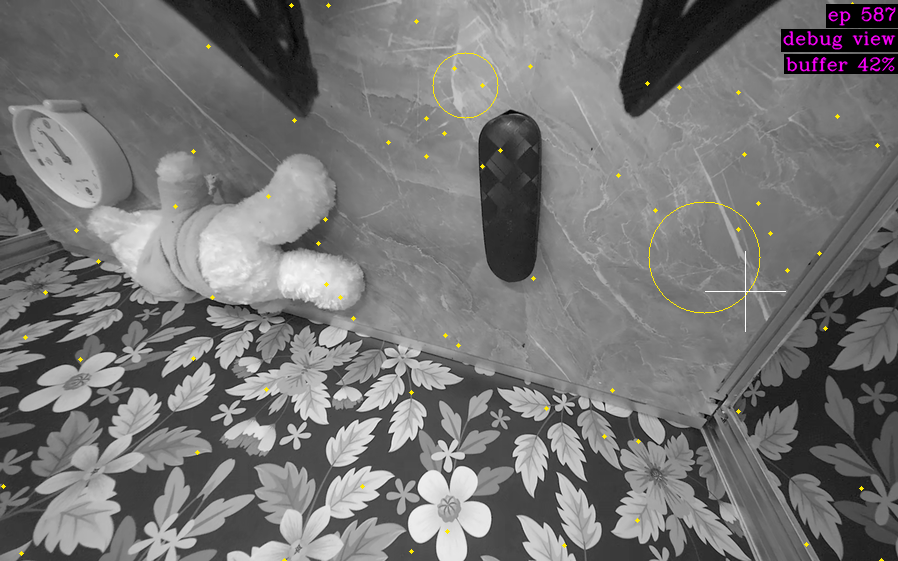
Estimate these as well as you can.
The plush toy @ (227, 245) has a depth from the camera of 0.352 m.
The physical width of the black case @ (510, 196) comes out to 0.060 m.
